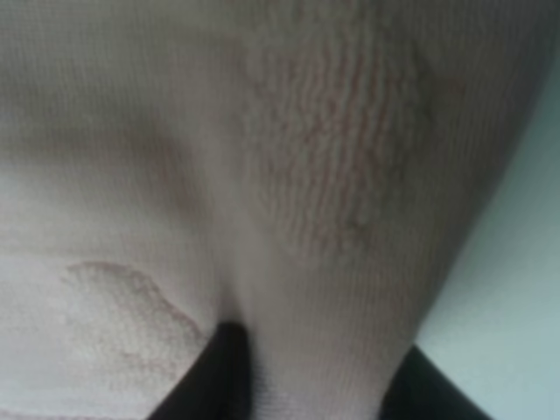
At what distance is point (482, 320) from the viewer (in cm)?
10.9

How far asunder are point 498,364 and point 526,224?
0.034 m

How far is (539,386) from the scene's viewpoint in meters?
0.117

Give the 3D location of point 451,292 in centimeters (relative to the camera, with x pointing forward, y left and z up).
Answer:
(10.7, -3.4, -1.7)

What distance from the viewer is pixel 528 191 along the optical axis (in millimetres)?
95

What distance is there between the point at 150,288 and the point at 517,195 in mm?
72

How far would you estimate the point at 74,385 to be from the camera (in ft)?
0.393

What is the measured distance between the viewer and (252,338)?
10.6cm

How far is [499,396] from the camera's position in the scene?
0.388ft

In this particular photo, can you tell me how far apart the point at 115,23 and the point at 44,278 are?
53 mm

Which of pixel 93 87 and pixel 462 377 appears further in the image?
pixel 462 377

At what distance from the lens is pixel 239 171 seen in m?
0.094

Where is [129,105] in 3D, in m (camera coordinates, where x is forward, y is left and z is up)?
(0.090, 0.025, 0.017)

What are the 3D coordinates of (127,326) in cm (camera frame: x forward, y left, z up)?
(11.1, 3.2, -2.5)

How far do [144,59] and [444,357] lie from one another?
0.277 feet

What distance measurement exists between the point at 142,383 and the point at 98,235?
0.037m

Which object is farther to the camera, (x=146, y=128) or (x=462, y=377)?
(x=462, y=377)

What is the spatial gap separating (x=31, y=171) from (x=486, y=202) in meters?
0.082

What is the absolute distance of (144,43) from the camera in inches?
3.36

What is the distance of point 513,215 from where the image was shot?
0.321 ft
